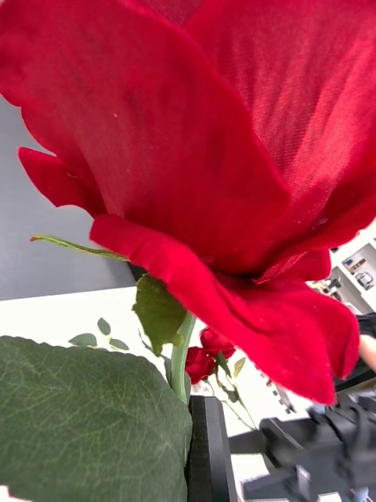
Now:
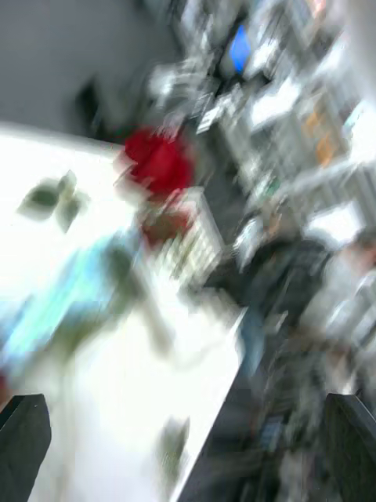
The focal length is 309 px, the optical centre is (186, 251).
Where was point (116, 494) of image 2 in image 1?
out of view
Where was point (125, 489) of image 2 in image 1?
out of view
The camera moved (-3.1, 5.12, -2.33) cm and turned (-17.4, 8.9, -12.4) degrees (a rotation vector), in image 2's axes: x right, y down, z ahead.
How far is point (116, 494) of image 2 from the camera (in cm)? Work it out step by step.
In image 1: out of view, so can't triangulate
Depth by eye: about 46.6 cm
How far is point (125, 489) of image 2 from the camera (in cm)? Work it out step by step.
In image 1: out of view, so can't triangulate
Depth by eye: about 48.4 cm
